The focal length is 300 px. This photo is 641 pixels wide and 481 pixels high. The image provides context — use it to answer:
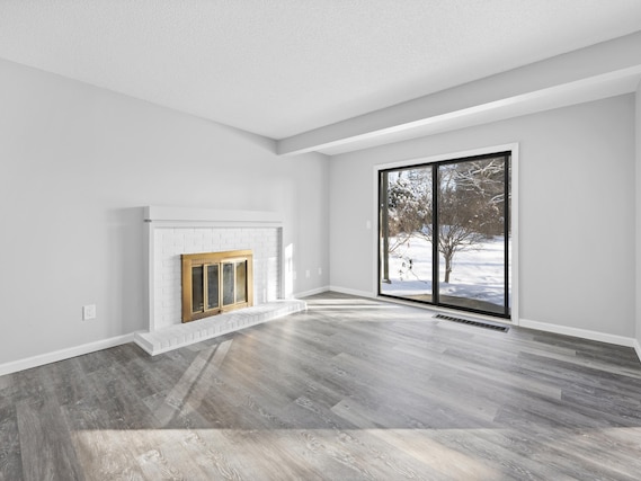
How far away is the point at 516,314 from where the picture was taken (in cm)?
349

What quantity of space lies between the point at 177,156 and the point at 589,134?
4.36 meters

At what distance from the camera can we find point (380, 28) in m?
2.00

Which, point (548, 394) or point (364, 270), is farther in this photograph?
point (364, 270)

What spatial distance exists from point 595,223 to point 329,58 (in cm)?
307

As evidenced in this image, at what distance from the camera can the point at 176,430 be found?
1.72 metres

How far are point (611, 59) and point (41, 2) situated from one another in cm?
372

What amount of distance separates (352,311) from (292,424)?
242 cm

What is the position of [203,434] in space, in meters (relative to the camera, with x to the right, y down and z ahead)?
(-0.66, 1.09, 1.69)

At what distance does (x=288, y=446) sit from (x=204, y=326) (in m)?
1.92

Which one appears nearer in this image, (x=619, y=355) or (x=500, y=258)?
(x=619, y=355)

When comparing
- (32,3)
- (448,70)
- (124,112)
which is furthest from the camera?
(124,112)

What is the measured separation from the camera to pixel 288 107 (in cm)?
329

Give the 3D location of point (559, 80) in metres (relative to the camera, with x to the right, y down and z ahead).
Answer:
(1.84, -1.23, 2.29)

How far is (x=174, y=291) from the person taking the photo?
10.7 feet

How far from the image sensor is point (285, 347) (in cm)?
290

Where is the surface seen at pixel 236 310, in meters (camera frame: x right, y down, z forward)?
(-1.06, 0.88, 3.77)

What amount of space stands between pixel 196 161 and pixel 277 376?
2.59 m

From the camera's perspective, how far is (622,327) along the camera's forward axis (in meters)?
2.90

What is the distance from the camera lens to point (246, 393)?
2.10 m

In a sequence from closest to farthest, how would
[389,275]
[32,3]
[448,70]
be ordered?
[32,3], [448,70], [389,275]

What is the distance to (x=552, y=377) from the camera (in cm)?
227

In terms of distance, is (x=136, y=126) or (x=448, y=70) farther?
(x=136, y=126)
